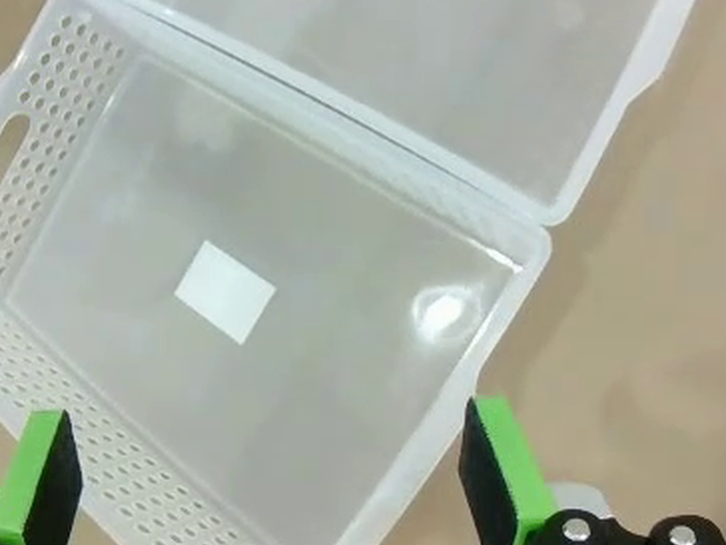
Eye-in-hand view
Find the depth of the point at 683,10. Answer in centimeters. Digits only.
25
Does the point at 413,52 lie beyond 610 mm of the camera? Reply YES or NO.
NO
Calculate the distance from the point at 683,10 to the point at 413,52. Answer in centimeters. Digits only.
15
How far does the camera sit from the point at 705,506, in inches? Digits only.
12
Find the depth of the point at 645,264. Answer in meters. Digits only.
0.32
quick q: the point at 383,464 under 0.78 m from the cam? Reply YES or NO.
YES
